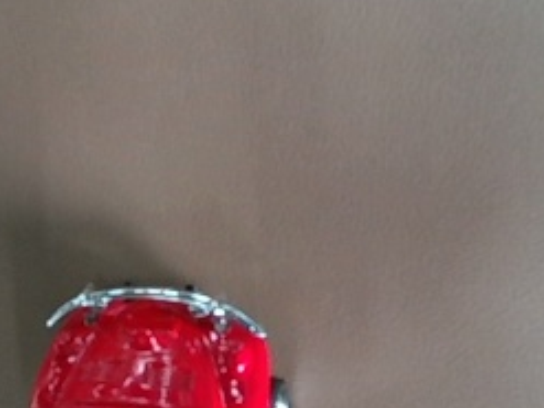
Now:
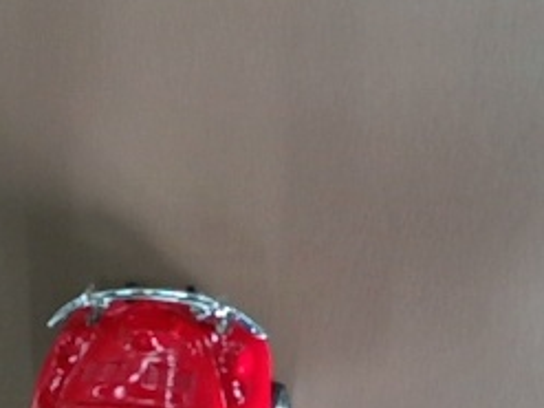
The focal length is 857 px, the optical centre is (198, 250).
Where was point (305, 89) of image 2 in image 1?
out of view
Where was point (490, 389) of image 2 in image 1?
[494, 69]
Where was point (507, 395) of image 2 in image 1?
[513, 74]
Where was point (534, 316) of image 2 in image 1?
out of view
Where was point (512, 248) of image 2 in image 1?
out of view
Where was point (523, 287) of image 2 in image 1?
out of view
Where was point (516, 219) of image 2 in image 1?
out of view
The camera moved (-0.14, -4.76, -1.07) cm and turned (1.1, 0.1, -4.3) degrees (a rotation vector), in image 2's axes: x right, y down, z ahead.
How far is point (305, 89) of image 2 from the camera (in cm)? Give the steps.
Match in image 1: out of view, so can't triangulate
Depth by eye ≈ 14.8 cm
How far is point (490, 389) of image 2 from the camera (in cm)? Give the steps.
Match in image 1: (494, 69)
Lens distortion: small
Without the rotation = (494, 69) rotated by (-1.1, -0.1, 4.3) degrees = (503, 109)
Parallax in y = 109 - 389 = -280 px
Pixels from centre = 109 - 250 = -141 px
Depth = (focal length × move down - pixels from centre × move ahead) / parallax = (857 × (-4.76) - (-141) × (-1.07)) / (-280) = (-4079.32 - 150.87) / (-280) = -4230.19 / (-280) = 15.1 cm
